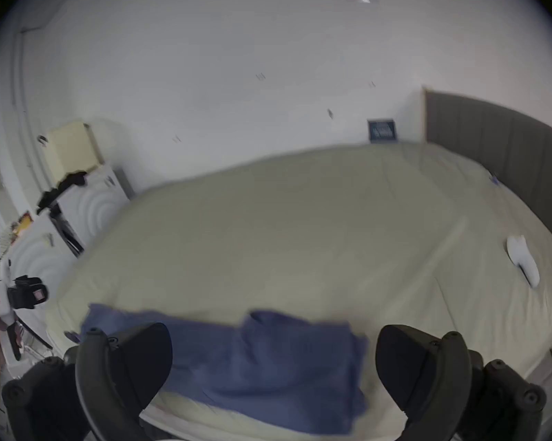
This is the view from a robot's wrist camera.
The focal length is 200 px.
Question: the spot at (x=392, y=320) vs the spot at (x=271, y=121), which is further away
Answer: The spot at (x=271, y=121) is further.

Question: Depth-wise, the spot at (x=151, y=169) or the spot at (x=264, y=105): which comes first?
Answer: The spot at (x=264, y=105) is the nearer one.

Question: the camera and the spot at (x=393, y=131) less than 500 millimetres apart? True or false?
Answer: false

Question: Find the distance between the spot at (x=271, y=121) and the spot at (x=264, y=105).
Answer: 107 millimetres

